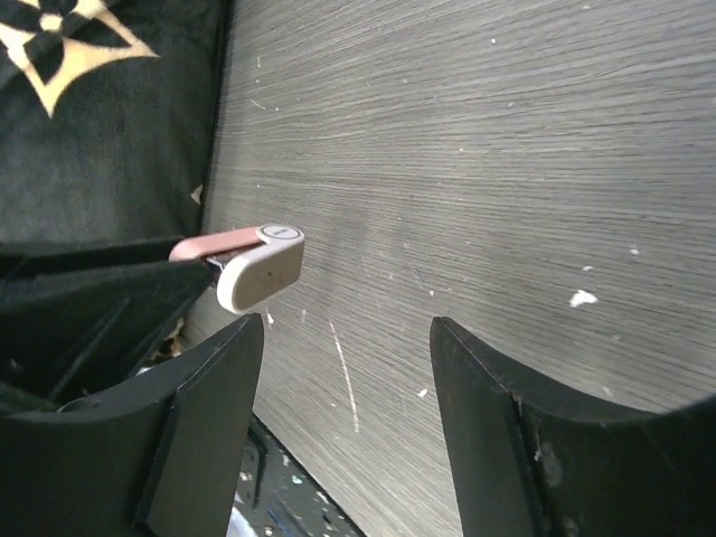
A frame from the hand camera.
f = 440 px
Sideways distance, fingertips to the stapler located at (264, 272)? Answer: 1.5 inches to the left
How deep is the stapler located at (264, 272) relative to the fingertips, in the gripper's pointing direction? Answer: approx. 2.0 inches
